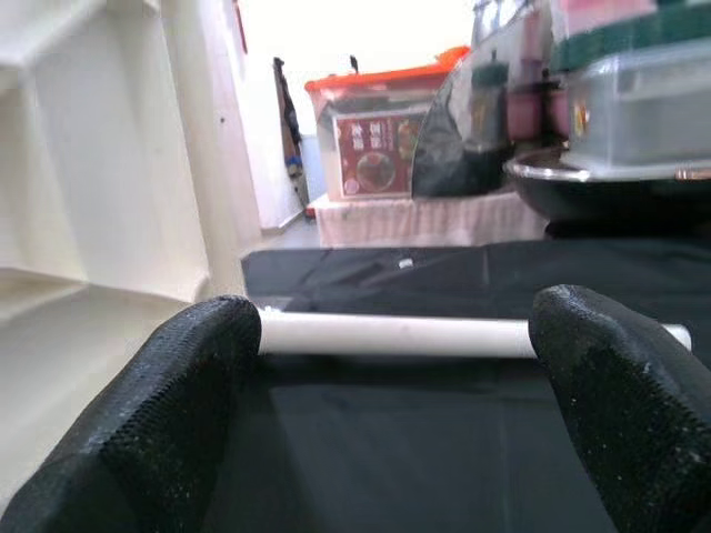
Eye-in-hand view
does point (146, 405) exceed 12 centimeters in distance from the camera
no
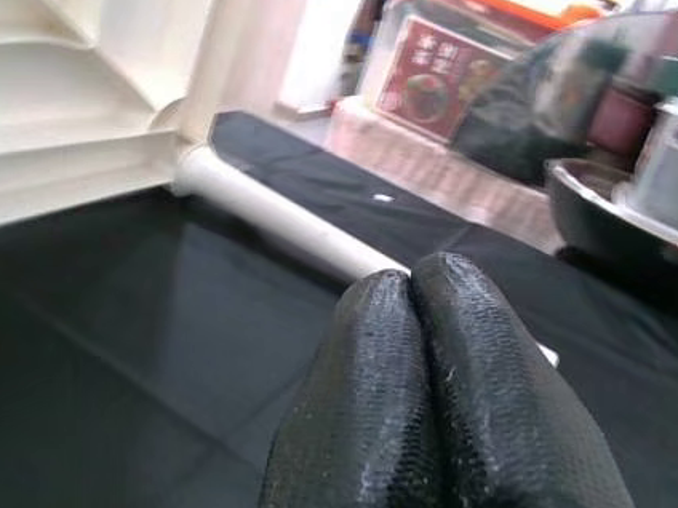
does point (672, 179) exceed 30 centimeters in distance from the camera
yes
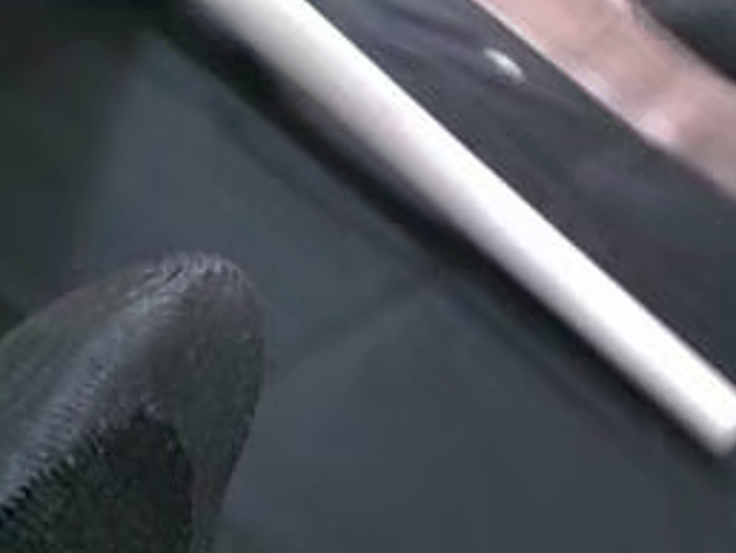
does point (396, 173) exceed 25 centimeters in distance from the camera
yes
